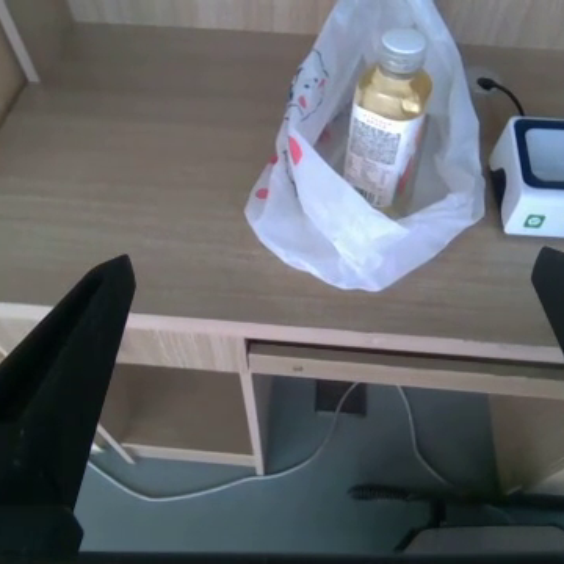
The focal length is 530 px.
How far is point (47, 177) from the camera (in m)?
0.552
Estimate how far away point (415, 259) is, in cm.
46.7
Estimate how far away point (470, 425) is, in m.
1.110
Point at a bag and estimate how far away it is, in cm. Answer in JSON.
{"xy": [331, 235], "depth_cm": 43.4}
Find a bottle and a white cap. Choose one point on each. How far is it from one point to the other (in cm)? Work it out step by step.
Bottle: at (397, 85), depth ≈ 41.6 cm
White cap: at (403, 41), depth ≈ 40.2 cm
Gap across the image ≈ 2.9 cm
Depth gap = 41.6 - 40.2 = 1.4 cm
Straight-line distance = sqrt(gap across the image^2 + depth gap^2) = sqrt(2.9^2 + 1.4^2) = 3.2 cm
